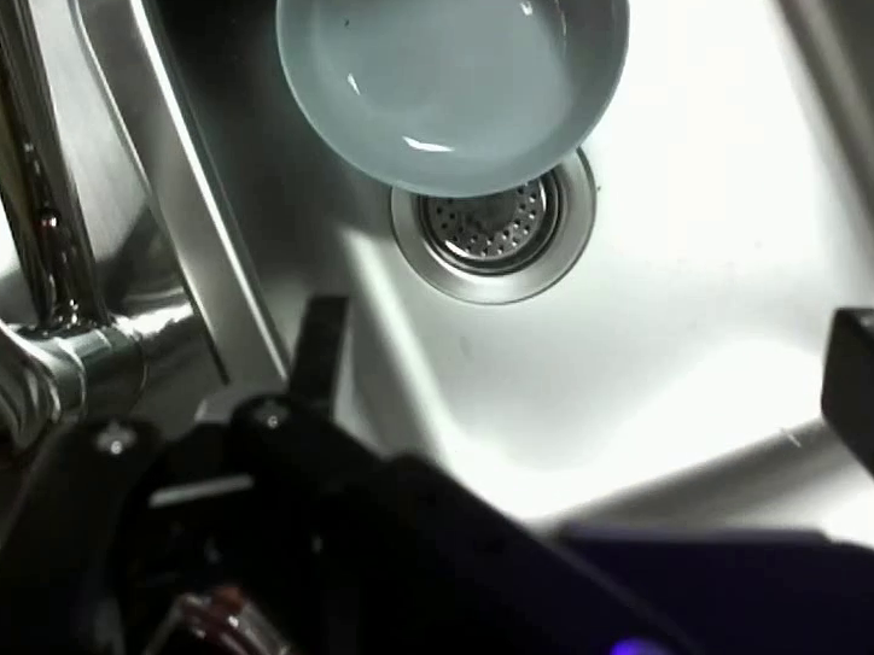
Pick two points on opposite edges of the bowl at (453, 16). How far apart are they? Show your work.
Physical size ≈ 18.0 cm
Edge pixels: (275, 18), (628, 18)
Size in pixels = 628 − 275 = 353 px
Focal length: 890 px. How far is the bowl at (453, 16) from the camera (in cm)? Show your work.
Depth = focal length × physical size / size in pixels = 890 × 18.0 / 353 = 45.4 cm
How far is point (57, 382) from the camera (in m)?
0.29
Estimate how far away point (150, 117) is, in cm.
36.2
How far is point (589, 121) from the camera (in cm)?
44.8
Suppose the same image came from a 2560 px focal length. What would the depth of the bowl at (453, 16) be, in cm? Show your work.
Depth = focal length × physical size / size in pixels = 2560 × 18.0 / 353 = 130.5 cm
